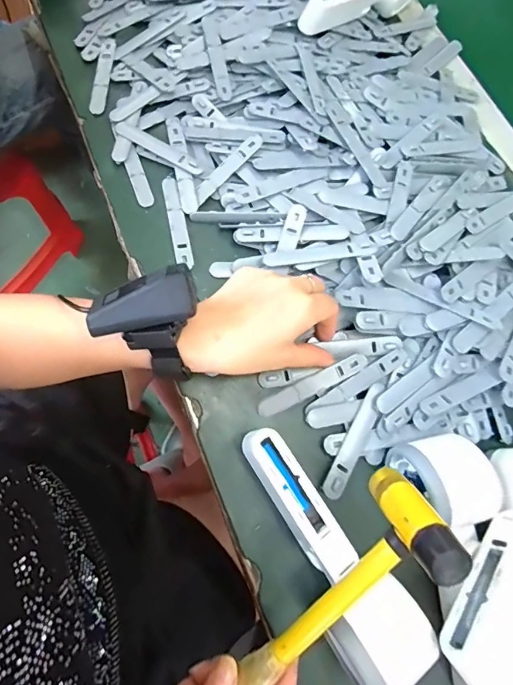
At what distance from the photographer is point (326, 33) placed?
1.408ft

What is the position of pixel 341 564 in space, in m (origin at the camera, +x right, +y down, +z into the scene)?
(0.049, 0.133, 0.304)

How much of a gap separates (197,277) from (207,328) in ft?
0.29

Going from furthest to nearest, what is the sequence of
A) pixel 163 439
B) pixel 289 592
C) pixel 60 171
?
pixel 60 171 > pixel 163 439 > pixel 289 592

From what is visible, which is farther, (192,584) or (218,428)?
(192,584)

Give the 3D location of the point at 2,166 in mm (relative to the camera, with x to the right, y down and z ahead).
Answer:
(-433, -298, 627)

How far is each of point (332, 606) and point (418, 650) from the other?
68 mm

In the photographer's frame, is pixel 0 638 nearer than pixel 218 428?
Yes

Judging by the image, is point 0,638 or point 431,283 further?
point 431,283

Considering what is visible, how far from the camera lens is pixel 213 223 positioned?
14.81 inches

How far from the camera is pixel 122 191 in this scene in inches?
14.30

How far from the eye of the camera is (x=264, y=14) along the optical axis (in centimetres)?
40.0

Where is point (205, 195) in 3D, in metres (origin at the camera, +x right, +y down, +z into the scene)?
(-0.048, -0.139, 0.372)

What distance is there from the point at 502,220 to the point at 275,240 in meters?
0.23

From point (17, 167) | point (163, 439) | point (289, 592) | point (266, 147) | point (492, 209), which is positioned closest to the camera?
point (289, 592)

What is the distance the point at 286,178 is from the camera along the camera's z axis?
370 millimetres

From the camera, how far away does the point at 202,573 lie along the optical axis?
452 millimetres

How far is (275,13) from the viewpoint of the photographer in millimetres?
403

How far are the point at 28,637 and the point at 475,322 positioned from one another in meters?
0.36

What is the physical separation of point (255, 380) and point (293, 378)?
31 millimetres

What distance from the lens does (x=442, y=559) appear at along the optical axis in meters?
0.25

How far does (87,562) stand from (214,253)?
25.7 cm

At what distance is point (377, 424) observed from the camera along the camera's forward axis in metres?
0.36
